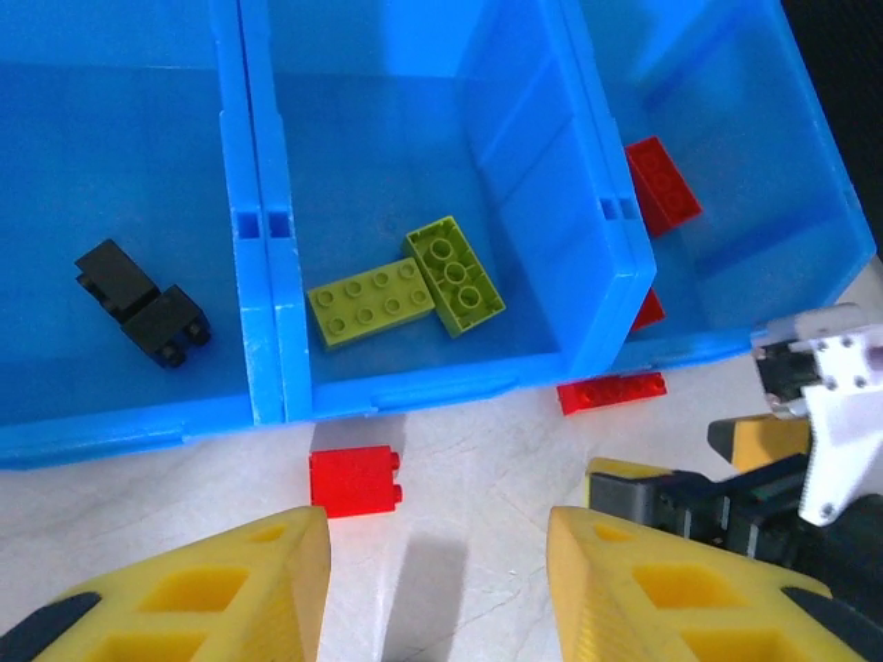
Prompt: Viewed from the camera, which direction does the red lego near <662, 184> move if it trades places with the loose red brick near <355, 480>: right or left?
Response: left

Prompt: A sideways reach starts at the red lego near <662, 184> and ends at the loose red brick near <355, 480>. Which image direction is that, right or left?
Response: left

